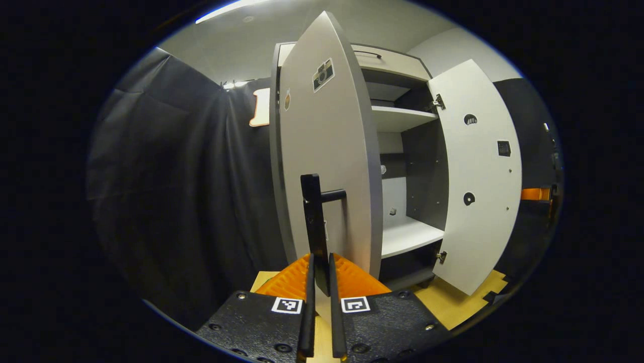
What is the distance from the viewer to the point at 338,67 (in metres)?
0.122

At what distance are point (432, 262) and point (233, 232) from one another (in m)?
0.989

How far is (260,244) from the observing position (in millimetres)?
896

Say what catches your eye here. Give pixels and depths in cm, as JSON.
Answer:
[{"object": "shoe cabinet", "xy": [402, 167], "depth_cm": 64.4}]

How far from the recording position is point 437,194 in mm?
439

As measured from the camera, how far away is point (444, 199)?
0.403 meters

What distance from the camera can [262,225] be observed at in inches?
35.15

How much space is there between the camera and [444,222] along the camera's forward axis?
0.399 m

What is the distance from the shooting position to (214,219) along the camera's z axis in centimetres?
67.9

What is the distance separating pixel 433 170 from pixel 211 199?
38.96 inches

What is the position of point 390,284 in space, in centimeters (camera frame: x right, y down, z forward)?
(24.4, 40.4, 43.2)

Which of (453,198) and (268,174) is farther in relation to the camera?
(268,174)

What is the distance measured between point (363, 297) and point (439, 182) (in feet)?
1.698

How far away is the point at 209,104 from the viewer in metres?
0.652

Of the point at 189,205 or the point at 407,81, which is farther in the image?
the point at 189,205

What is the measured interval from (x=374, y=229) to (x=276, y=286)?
0.293 ft

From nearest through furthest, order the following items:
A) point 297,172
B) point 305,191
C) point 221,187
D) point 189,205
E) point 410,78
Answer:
point 305,191
point 297,172
point 410,78
point 189,205
point 221,187

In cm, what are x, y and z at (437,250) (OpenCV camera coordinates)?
(40.3, 26.3, 40.7)
